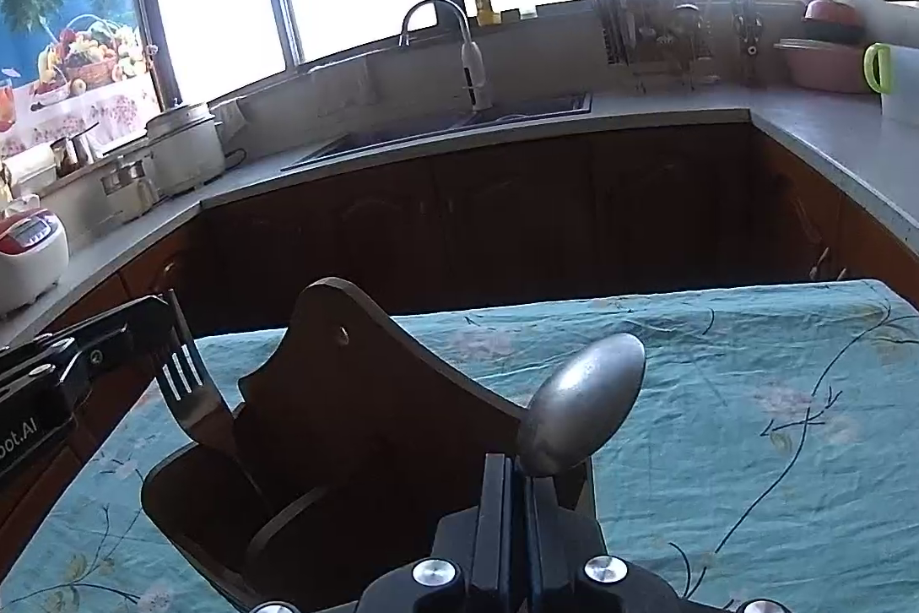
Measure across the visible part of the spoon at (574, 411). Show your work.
True size: about 3.8 cm
Endpoints: (520, 466), (641, 344)
Apparent size = sqrt((641 - 520)^2 + (466 - 344)^2) = 172 px
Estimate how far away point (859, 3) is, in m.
1.075
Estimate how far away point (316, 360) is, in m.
0.152
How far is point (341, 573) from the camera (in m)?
0.132
